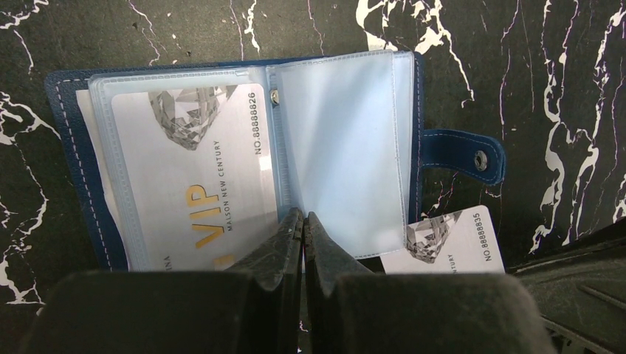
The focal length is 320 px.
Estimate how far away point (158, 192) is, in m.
0.129
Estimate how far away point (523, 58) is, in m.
0.192
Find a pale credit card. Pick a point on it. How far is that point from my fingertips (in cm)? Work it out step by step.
Where the fingertips would meet: pixel (302, 218), depth ≈ 14.9 cm
Pale credit card: pixel (194, 136), depth ≈ 12.9 cm
Forward = object depth - fingertip depth = 12.9 - 14.9 = -2.0 cm
Right of the fingertips ≈ -4.3 cm
Down from the fingertips ≈ -3.6 cm
Straight-line distance = √(forward² + right² + down²) = √((-2.0)² + (-4.3)² + (-3.6)²) = 6.0 cm
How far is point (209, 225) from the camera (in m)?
0.137
